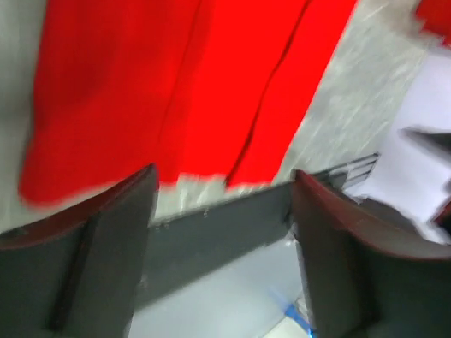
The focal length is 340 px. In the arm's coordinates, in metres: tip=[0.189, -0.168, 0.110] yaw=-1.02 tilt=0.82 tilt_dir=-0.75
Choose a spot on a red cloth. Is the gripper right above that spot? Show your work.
Red cloth: at (189, 42)
Where the gripper would land: (110, 90)
Error right in the image ≈ 0.062 m
Error up in the image ≈ 0.013 m
Image right, in the arm's axes = (cos(yaw), sin(yaw)) = (cos(-1.02), sin(-1.02)) = (0.523, -0.852)
Image up, in the arm's axes = (-sin(yaw), cos(yaw)) = (0.852, 0.523)
Move = error right * image right + error up * image up = 0.062 * (0.523, -0.852) + 0.013 * (0.852, 0.523) = (0.044, -0.046) m
Goal = tip + move = (0.189, -0.168) + (0.044, -0.046) = (0.233, -0.214) m
Length of the move = sqrt(0.044^2 + (-0.046)^2) = 0.064 m
Lined up (within 0.02 m)? 0.064 >= 0.02, so no
